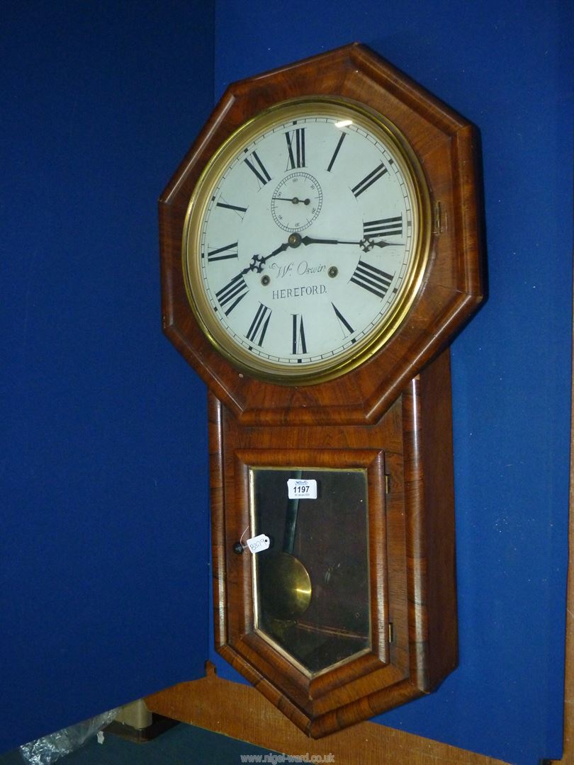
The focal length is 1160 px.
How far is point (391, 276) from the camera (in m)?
1.291
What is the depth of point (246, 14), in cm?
160.4
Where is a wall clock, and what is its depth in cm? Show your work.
Location: (331, 376)
Opposite edges: (319, 55), (336, 729)
Size in the image = sqrt((336 - 319)^2 + (729 - 55)^2) = 674 px
Actual size ≈ 77.6 cm
Depth = focal length * actual size / size in the image = 1160 * 77.6 / 674 = 133.6 cm
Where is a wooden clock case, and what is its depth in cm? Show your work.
Location: (346, 414)
Opposite edges: (346, 49), (346, 724)
Size in the image = 724 - 49 = 675 px
Actual size ≈ 75.8 cm
Depth = focal length * actual size / size in the image = 1160 * 75.8 / 675 = 130.3 cm
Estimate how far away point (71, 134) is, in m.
1.425
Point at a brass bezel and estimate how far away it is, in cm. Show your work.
Location: (404, 290)
Opposite edges: (264, 378), (349, 100)
Size in the image = sqrt((349 - 264)^2 + (378 - 100)^2) = 291 px
Actual size ≈ 33.6 cm
Depth = focal length * actual size / size in the image = 1160 * 33.6 / 291 = 133.9 cm
